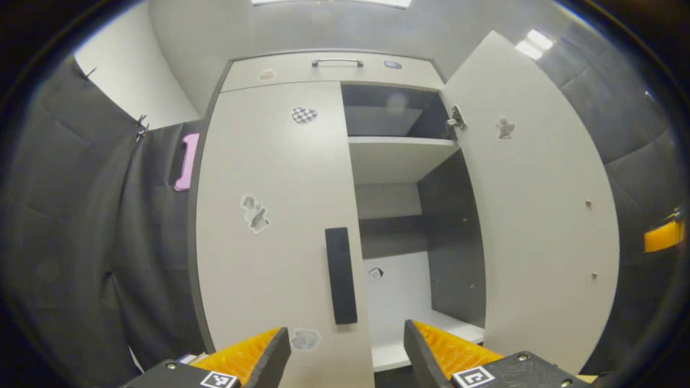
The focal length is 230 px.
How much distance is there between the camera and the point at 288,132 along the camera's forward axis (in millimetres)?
374

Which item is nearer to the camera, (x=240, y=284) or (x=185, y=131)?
(x=240, y=284)

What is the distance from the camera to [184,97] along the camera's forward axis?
197.8 centimetres

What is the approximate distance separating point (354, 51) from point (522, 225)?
22.56 inches

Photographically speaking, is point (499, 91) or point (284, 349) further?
point (499, 91)

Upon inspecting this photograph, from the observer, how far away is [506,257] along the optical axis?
0.294m

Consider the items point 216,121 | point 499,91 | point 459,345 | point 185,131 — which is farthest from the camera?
point 185,131

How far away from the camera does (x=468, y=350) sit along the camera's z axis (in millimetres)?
80

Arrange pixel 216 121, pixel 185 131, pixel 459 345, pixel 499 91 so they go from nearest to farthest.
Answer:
1. pixel 459 345
2. pixel 499 91
3. pixel 216 121
4. pixel 185 131

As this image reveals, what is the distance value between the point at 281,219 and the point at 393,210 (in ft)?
1.323

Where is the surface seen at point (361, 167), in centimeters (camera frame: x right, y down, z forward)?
(3.9, -7.0, 53.5)

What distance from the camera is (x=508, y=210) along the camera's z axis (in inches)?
11.67

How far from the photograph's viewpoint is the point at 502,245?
1.007 ft

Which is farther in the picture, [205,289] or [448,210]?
[448,210]

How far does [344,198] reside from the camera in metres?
0.342

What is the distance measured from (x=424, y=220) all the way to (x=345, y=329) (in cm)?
45.2

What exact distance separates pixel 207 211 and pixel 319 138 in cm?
22.8

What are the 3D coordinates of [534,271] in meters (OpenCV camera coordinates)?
(0.276, 0.117, 0.225)

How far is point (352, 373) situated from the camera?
249mm

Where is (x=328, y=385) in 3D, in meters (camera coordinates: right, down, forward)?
(-0.027, 0.341, 0.237)

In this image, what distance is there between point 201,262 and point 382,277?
0.470 m

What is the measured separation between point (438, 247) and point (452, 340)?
500mm

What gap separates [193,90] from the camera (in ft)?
6.595
